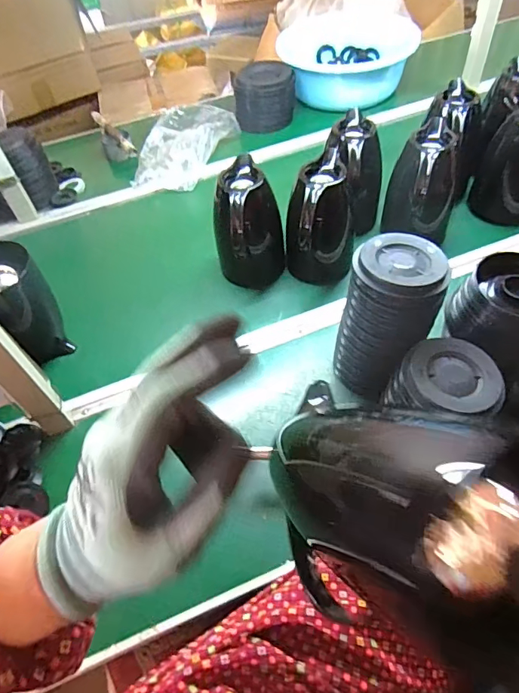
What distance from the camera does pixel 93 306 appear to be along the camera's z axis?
117.0 centimetres

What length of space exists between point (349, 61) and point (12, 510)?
1527 millimetres

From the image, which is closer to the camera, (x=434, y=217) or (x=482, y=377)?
(x=482, y=377)

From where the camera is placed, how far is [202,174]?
3.578 ft

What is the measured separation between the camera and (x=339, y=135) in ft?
2.75

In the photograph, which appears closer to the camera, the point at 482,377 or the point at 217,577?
the point at 482,377

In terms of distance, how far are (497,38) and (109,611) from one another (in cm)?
160.7

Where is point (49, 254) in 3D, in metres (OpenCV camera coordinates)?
(-0.501, -0.220, 1.093)

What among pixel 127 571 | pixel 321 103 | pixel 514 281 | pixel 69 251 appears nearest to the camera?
pixel 127 571

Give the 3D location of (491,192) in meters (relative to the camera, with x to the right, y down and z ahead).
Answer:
(0.476, -0.316, 0.940)

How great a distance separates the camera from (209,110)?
1.21 meters

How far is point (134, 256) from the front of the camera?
115.5cm

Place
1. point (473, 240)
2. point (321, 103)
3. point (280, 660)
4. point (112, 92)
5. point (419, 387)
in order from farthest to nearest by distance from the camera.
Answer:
1. point (112, 92)
2. point (321, 103)
3. point (473, 240)
4. point (419, 387)
5. point (280, 660)

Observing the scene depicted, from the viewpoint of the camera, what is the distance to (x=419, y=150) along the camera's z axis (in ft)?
2.55

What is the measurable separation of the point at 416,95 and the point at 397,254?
880mm

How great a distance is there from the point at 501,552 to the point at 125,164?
1278mm

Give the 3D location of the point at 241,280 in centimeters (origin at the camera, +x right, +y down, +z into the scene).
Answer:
(-3.6, -12.7, 88.2)

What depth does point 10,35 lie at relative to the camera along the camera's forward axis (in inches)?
57.99

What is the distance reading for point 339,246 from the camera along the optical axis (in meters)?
0.83

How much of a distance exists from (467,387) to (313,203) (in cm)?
36.2

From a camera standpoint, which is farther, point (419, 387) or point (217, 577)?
point (217, 577)

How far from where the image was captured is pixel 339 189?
30.50 inches

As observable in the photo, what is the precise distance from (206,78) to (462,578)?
183.8 cm
